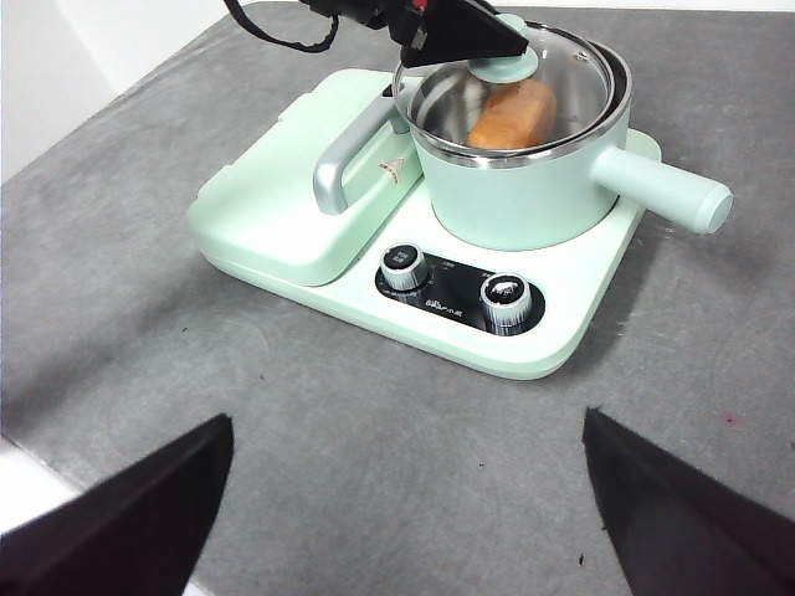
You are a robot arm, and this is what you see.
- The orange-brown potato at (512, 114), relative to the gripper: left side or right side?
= right
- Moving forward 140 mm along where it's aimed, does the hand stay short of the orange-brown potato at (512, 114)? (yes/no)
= yes
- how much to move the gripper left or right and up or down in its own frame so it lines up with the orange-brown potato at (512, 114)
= 74 mm right / 48 mm up
